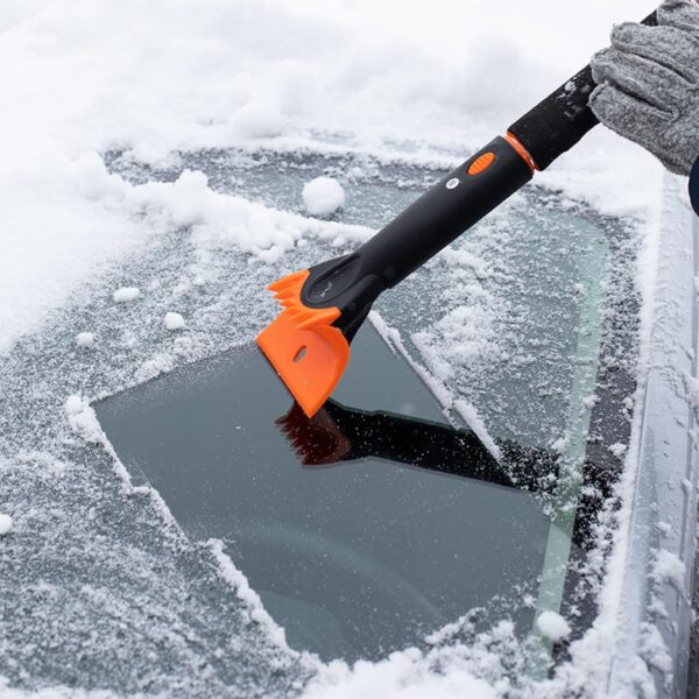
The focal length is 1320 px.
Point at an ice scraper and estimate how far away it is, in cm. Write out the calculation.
Position in the image: (411, 244)
Edges: (275, 366), (652, 23)
Span in the image = √((652 − 275)² + (366 − 23)²) = 510 px
True span ≈ 41.2 cm
Depth = focal length × true span ÷ span in the image = 1320 × 41.2 ÷ 510 = 106.6 cm
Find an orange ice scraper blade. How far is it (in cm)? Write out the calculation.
Position in the image: (304, 345)
Edges: (287, 276), (319, 408)
Span in the image = √((319 − 287)² + (408 − 276)²) = 136 px
True span ≈ 11.1 cm
Depth = focal length × true span ÷ span in the image = 1320 × 11.1 ÷ 136 = 107.7 cm
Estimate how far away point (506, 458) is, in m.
1.024
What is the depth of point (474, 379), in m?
1.089
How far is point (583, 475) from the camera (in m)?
1.008
